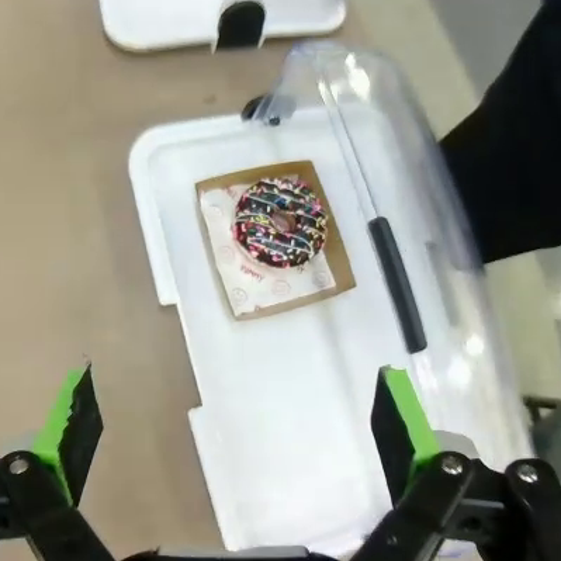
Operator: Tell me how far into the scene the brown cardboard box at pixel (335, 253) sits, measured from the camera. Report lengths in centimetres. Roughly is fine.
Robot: 50
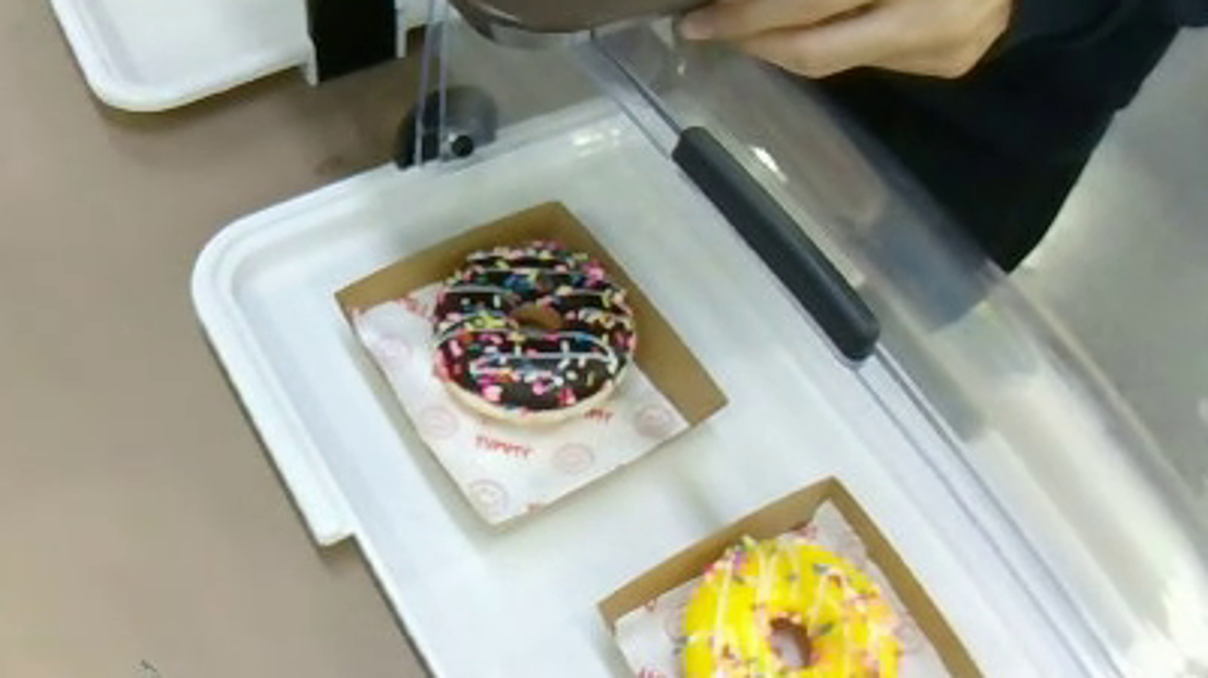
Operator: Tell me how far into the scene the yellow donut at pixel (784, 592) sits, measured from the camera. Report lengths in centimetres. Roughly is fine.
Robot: 43
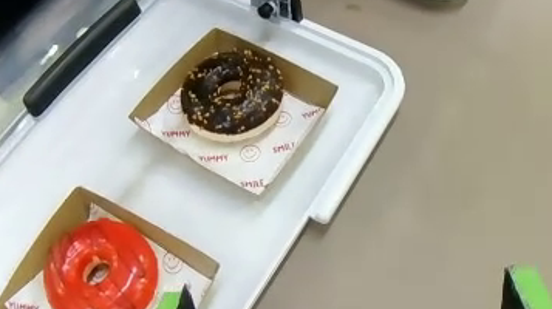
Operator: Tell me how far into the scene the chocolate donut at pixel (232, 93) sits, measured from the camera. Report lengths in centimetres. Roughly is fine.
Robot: 49
